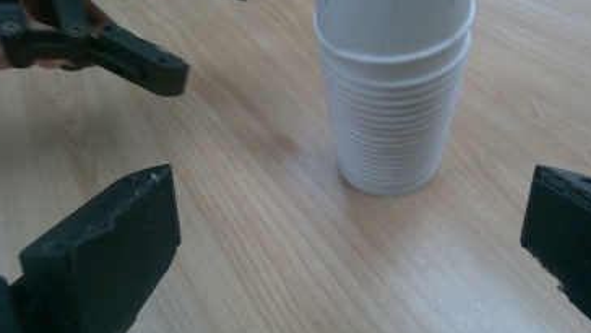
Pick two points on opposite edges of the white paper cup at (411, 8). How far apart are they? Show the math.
Physical span ≈ 6.3 cm
Edge pixels: (317, 8), (473, 8)
Span in the image = 473 - 317 = 156 px
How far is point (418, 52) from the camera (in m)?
0.141
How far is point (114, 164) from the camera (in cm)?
28.1
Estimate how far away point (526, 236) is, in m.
0.087
